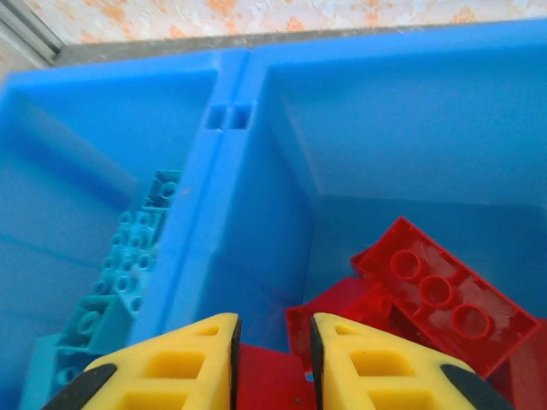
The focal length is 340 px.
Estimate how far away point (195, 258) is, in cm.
10.3
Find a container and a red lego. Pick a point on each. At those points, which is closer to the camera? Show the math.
Container: pixel (88, 132), depth ≈ 20.9 cm
Red lego: pixel (453, 307), depth ≈ 13.4 cm
Comparison: 13.4 < 20.9
Closer to the camera: red lego
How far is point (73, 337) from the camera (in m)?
0.19
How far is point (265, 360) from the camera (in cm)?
8.1
